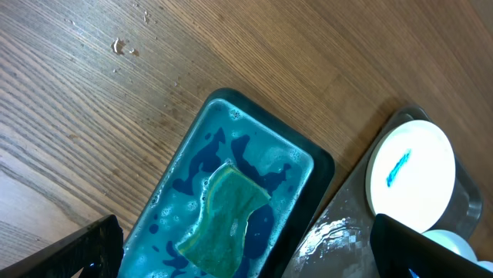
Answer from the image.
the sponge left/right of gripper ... left
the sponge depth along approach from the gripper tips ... 0.130 m
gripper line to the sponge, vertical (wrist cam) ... 0.163 m down
